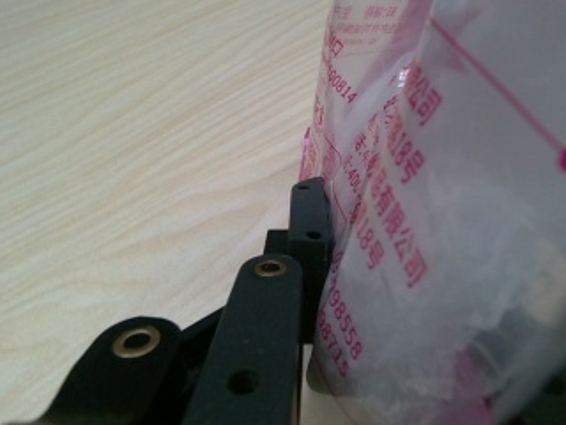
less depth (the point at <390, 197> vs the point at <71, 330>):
the point at <390, 197>
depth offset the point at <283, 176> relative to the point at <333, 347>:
0.108m
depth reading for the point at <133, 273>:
0.166m
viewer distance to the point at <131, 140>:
0.215m
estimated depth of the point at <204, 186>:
0.188m
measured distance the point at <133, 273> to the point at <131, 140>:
0.083m
